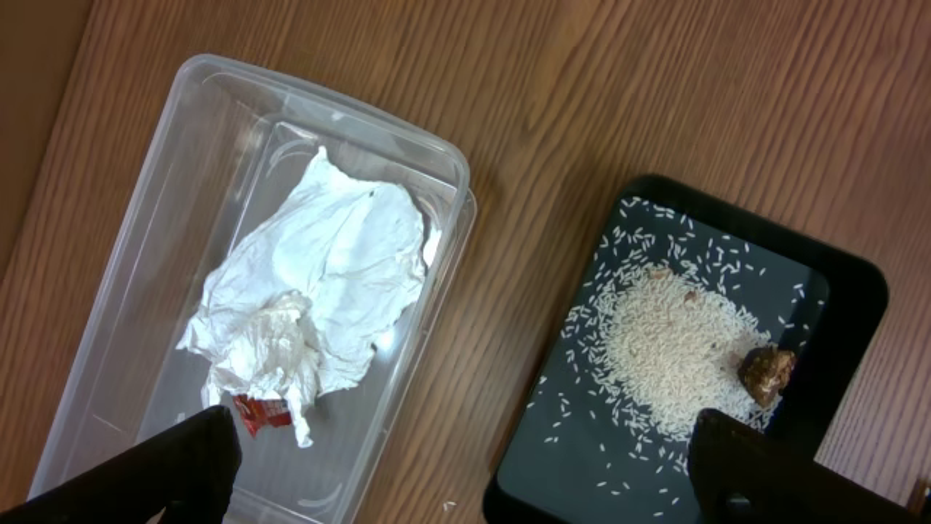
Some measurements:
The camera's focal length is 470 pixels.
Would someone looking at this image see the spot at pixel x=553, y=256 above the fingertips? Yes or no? yes
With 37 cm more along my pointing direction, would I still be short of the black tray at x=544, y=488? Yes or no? no
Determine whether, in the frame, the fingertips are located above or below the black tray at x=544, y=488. above
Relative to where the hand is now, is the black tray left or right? right
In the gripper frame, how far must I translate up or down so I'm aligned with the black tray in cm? 24.0 cm down
